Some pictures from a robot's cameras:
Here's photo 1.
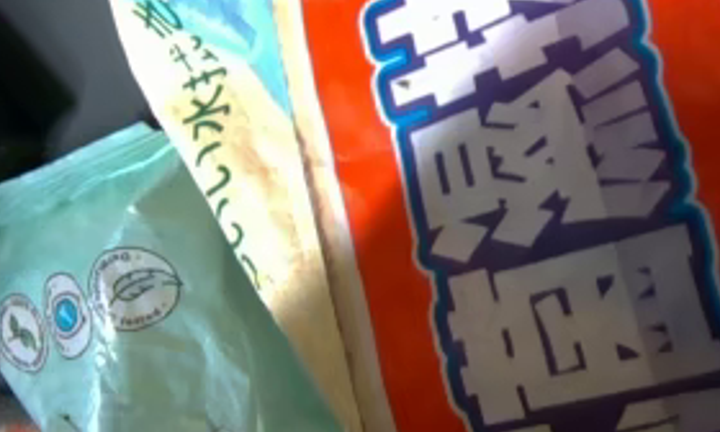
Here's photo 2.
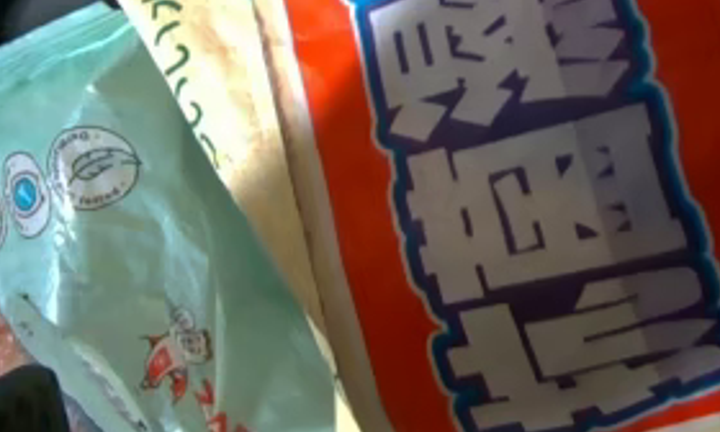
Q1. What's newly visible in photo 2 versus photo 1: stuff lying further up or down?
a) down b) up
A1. a) down

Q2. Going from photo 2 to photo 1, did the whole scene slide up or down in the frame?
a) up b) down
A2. b) down

